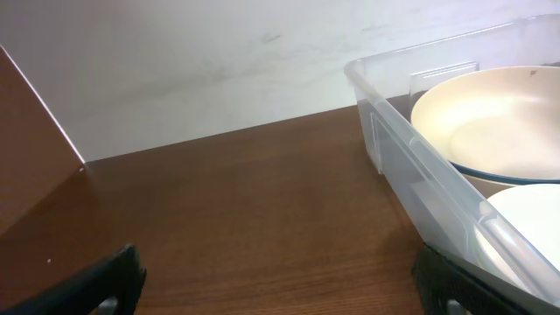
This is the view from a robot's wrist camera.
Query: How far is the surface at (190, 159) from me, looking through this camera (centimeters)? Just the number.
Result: 57.2
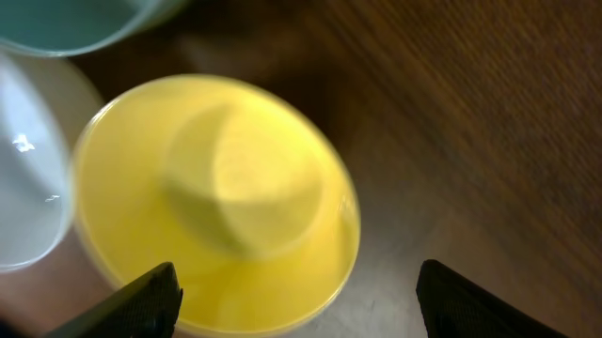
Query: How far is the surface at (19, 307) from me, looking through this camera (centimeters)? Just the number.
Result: 23.1
